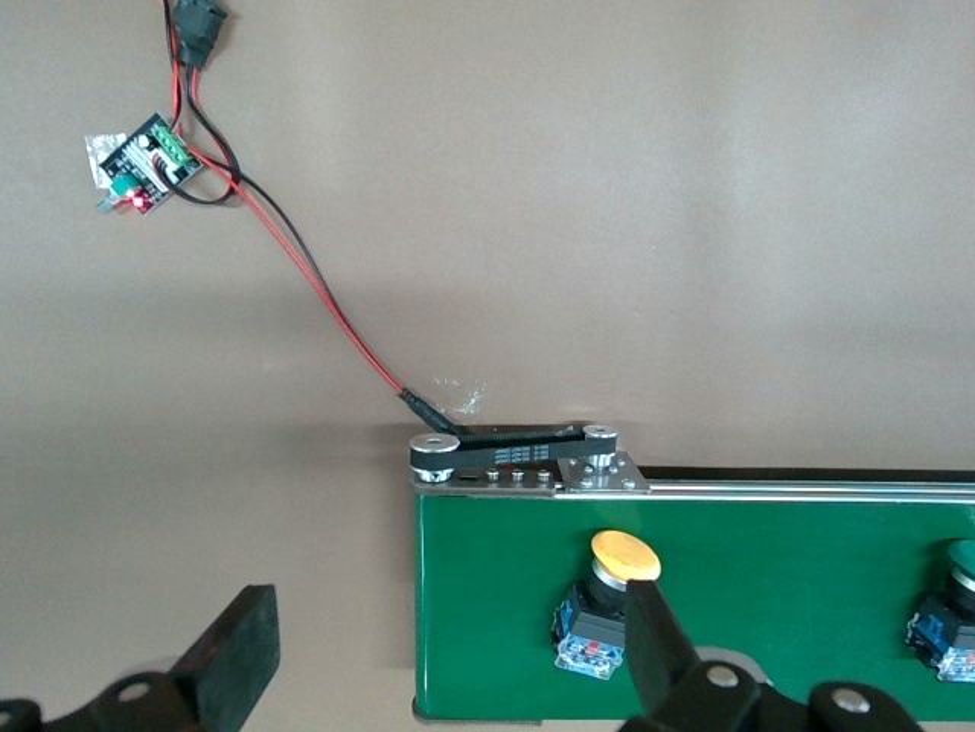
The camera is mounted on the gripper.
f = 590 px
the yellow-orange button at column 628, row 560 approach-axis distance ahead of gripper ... 6.0 inches
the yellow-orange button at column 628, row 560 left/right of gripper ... Right
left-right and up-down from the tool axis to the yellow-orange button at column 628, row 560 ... Right by 3.3 inches; down by 2.1 inches
